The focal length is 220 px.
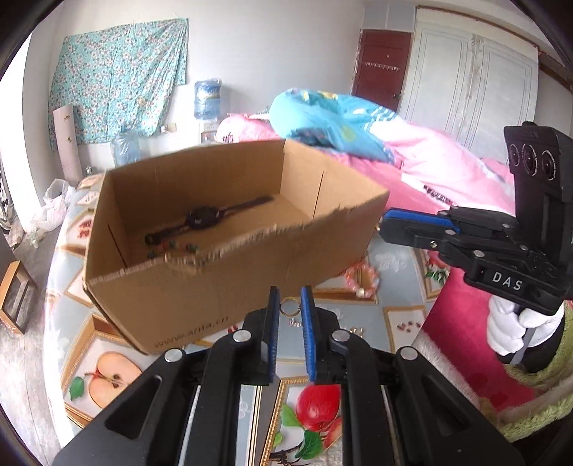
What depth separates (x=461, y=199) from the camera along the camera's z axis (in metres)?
0.446

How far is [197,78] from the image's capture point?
1526mm

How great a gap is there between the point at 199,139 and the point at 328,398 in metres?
2.137

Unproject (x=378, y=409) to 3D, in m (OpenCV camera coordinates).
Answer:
(0.025, 0.046, 0.044)

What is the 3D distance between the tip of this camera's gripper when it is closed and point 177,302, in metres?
0.082

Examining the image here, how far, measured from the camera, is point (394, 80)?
2.004 metres

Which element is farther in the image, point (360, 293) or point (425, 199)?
point (425, 199)

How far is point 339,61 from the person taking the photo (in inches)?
84.65

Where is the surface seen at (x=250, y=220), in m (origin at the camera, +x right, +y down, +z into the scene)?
(-0.059, -0.034, 0.350)

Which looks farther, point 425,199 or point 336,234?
point 425,199

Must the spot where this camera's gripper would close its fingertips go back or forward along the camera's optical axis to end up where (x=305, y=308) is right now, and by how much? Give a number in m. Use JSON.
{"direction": "back", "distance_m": 0.032}

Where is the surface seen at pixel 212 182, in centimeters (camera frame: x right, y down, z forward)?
(-12.2, -9.6, 33.4)

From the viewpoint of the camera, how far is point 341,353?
7.3cm

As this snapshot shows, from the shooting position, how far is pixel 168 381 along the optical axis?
0.053 metres

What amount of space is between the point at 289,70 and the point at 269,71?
0.864 feet

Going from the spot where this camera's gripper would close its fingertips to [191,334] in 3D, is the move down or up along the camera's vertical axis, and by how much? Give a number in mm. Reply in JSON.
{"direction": "down", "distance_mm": 52}

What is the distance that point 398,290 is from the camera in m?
0.271

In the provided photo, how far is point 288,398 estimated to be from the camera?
0.524 ft

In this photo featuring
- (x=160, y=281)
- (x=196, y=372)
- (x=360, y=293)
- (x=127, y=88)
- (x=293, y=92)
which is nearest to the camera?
(x=196, y=372)

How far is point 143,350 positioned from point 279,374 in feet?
0.422

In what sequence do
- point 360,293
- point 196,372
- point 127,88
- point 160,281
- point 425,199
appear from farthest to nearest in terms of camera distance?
point 127,88 → point 425,199 → point 360,293 → point 160,281 → point 196,372

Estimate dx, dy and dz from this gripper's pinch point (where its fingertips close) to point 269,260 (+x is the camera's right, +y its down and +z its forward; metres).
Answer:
(-0.014, -0.020, 0.044)

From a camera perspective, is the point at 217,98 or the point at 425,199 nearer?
the point at 425,199

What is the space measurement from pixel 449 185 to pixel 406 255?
13.35 inches

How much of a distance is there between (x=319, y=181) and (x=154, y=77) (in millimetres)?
2060

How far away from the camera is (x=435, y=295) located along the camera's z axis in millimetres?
256

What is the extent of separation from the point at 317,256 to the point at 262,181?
22.5cm
